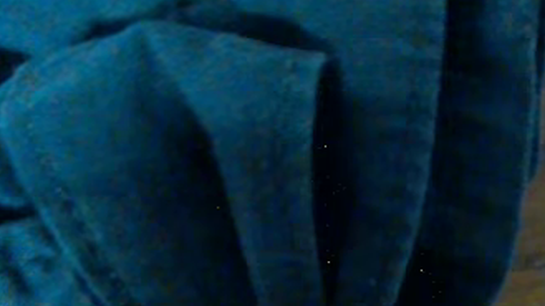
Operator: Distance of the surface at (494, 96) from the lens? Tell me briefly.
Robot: Roughly 90 mm.
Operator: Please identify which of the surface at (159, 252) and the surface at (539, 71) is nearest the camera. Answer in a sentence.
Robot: It's the surface at (539, 71).
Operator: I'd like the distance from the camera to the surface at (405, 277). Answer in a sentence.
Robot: The camera is 96 mm from the surface at (405, 277).
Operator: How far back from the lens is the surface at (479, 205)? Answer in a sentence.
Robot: It's roughly 92 mm from the lens.
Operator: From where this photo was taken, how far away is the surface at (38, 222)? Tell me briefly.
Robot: Maybe 122 mm.
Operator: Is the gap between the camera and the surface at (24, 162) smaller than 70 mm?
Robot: No.
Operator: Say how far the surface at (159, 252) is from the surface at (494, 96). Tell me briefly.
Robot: Somewhere around 73 mm.
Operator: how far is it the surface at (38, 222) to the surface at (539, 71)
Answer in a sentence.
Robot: It comes to 105 mm.
